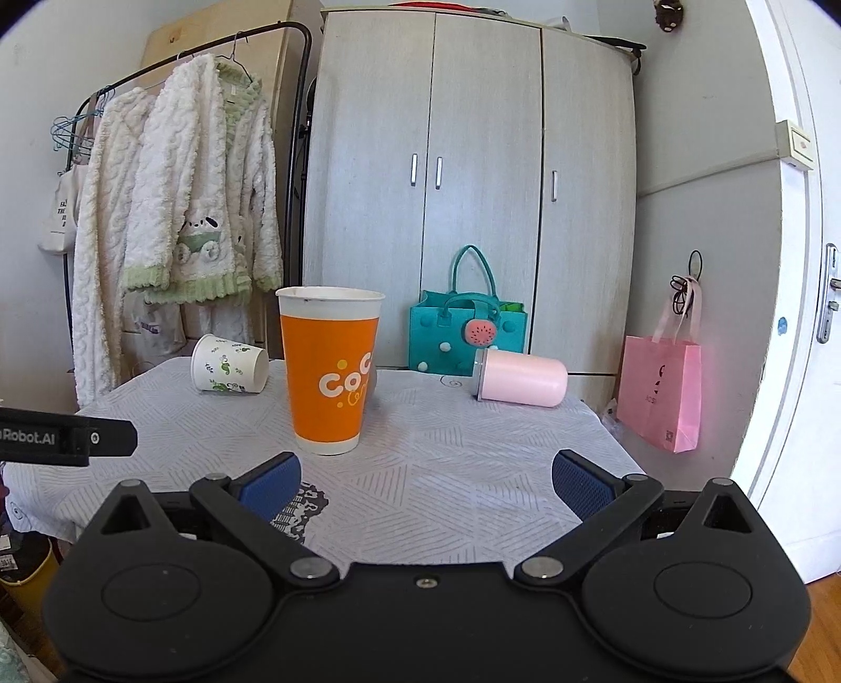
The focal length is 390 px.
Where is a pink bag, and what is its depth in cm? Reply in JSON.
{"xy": [661, 389], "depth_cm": 86.5}
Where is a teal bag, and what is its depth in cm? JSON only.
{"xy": [465, 337], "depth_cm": 95.4}
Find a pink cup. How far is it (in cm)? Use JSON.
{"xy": [521, 377], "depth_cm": 44.8}
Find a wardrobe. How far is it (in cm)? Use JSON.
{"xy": [473, 184], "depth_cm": 105.2}
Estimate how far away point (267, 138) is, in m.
0.911
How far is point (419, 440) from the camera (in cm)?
36.0
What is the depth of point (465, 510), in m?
0.260
